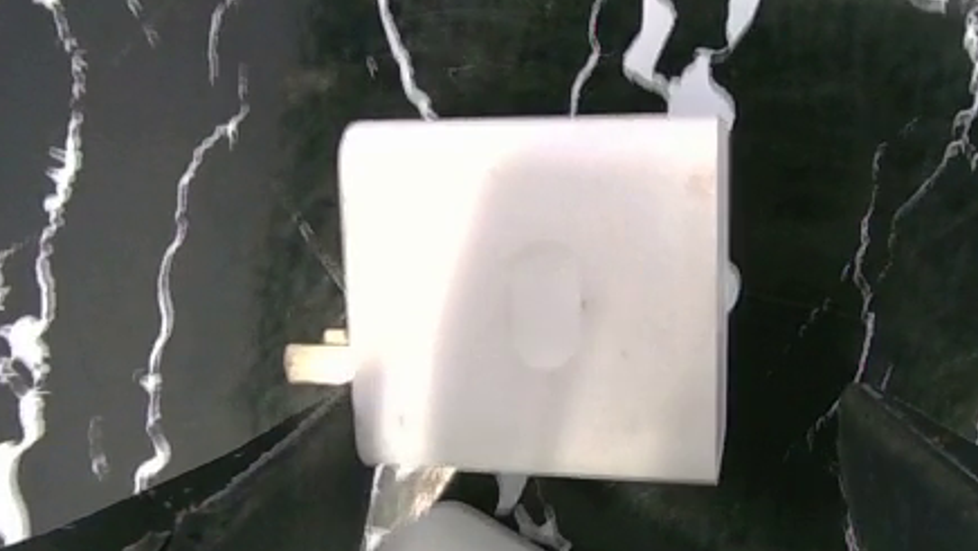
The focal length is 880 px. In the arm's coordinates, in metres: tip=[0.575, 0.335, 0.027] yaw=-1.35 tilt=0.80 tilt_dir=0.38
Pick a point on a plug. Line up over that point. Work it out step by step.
Plug: at (540, 302)
Where the gripper would land: (605, 407)
Gap right in the image ~ -0.005 m
Gap up in the image ~ 0.020 m
Image right, in the arm's axes = (cos(yaw), sin(yaw)) = (cos(-1.35), sin(-1.35)) = (0.219, -0.976)
Image up, in the arm's axes = (-sin(yaw), cos(yaw)) = (0.976, 0.219)
Move = gap right * image right + gap up * image up = -0.005 * (0.219, -0.976) + 0.020 * (0.976, 0.219) = (0.018, 0.009) m
New position = tip + move = (0.575, 0.335) + (0.018, 0.009) = (0.593, 0.344) m
Distance to move = sqrt(0.018**2 + 0.009**2) = 0.02012 m
Lined up before moving (within 0.02 m)? 0.02012 >= 0.02, so no
